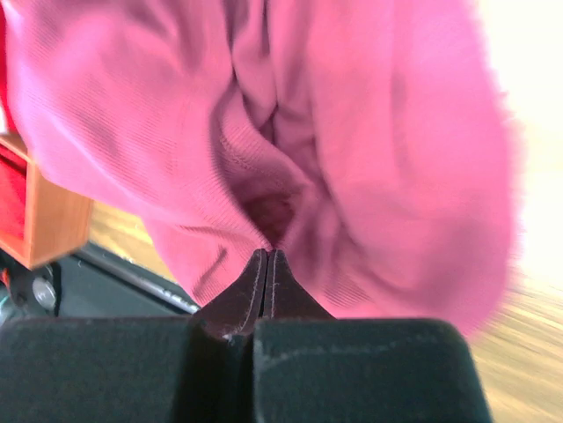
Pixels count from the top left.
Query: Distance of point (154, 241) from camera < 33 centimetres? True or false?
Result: True.
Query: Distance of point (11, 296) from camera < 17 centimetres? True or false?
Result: False.
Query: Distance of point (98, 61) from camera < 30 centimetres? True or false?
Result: True.
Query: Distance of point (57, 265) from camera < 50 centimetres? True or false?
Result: True.
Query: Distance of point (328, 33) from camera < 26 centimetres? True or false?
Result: True.
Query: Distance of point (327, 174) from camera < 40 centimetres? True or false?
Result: True.
